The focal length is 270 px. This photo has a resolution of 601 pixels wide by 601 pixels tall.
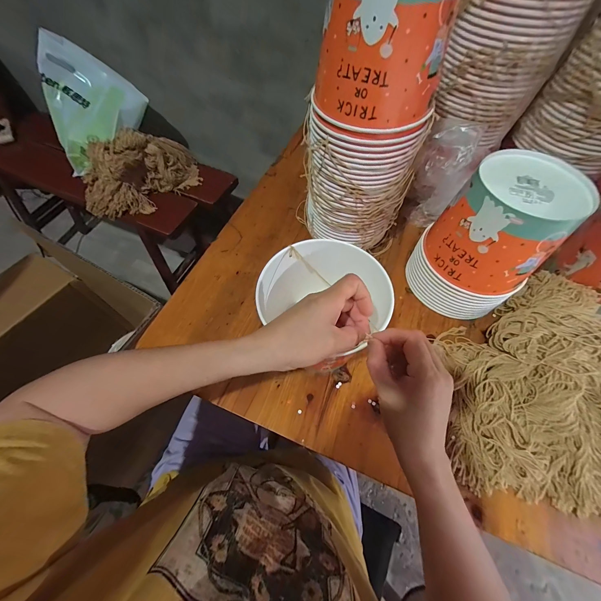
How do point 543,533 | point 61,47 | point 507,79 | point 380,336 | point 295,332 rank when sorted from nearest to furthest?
1. point 295,332
2. point 380,336
3. point 543,533
4. point 507,79
5. point 61,47

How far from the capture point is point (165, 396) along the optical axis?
0.802 feet

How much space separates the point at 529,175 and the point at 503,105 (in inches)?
6.26

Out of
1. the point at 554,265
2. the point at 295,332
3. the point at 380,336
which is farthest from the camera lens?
the point at 554,265

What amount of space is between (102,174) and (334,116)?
2.519 ft

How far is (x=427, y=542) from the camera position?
0.249 m

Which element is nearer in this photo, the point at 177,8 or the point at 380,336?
the point at 380,336

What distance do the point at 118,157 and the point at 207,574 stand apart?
0.929 meters

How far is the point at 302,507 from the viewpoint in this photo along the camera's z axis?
0.319 meters

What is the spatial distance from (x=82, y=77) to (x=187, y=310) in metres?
0.908

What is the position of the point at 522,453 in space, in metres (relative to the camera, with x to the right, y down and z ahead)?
(0.264, 0.183, 0.316)

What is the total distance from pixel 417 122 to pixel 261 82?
79.8cm

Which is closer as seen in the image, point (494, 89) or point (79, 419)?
point (79, 419)

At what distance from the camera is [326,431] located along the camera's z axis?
1.205 feet

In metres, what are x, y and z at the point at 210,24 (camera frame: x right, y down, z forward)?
(-0.246, -0.756, 0.726)

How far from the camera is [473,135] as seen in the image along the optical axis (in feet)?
1.335

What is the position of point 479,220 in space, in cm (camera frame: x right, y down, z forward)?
(22.1, -9.9, 32.8)

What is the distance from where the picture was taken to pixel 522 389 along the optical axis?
0.358m

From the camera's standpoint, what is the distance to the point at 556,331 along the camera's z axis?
1.246ft

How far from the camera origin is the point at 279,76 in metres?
0.905

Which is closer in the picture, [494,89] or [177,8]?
[494,89]

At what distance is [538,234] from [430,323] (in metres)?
0.192

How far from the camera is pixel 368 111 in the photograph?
31.3cm
